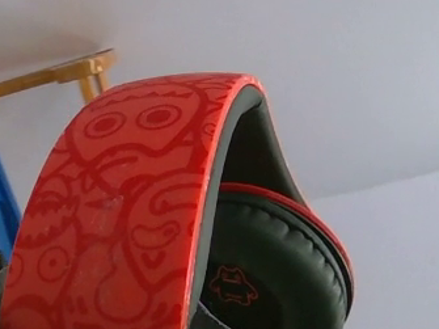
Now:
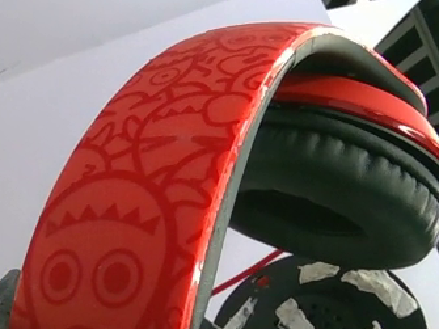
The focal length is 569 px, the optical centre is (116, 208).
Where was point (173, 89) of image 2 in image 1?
moved
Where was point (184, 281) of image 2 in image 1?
moved
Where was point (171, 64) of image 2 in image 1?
moved
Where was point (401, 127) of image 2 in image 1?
moved
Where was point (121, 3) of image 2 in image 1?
[410, 140]
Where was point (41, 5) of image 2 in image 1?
[328, 134]
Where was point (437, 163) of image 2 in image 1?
moved
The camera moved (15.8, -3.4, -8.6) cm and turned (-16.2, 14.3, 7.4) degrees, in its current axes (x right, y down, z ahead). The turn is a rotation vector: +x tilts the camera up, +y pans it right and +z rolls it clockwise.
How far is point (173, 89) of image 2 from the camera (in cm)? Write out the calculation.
In image 1: it moved, so can't triangulate
Depth by eye ~ 11.6 cm
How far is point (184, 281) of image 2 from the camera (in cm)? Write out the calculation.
In image 1: it moved, so can't triangulate
Depth by eye ~ 9.1 cm
